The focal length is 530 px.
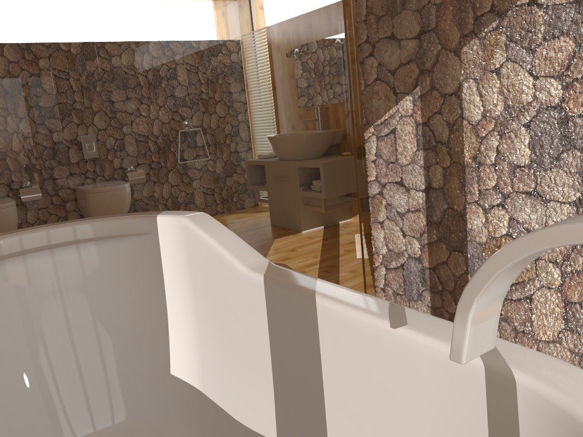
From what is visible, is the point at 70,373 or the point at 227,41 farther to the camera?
the point at 227,41

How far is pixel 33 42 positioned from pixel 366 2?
3.24 meters

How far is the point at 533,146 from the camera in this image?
171cm

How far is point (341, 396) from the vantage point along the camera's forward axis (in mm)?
1028

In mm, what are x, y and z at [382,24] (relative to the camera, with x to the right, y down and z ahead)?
(364, -778, 2141)

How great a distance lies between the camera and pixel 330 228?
4.29 metres

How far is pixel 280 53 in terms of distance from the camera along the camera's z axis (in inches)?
192

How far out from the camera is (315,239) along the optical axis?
157 inches

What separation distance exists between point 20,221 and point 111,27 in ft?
6.00

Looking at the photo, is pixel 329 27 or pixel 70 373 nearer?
pixel 70 373

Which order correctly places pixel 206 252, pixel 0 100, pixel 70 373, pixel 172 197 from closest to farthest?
pixel 206 252 → pixel 70 373 → pixel 0 100 → pixel 172 197

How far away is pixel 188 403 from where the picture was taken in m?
1.58

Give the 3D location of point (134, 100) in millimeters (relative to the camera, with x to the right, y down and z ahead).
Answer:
(-1419, -1066, 4812)

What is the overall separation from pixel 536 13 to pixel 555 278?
2.74 ft

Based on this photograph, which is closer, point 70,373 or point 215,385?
point 215,385

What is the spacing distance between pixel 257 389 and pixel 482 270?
43.3 inches

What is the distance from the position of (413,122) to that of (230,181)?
11.6 ft

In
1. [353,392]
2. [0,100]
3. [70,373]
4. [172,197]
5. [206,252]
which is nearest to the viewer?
[353,392]

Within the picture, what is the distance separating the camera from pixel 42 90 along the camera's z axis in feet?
14.4

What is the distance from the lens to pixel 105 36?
15.1 ft

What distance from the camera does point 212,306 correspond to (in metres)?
1.47

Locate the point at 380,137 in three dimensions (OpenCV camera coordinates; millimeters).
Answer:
(380, -344, 2273)

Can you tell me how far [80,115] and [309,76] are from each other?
199 cm
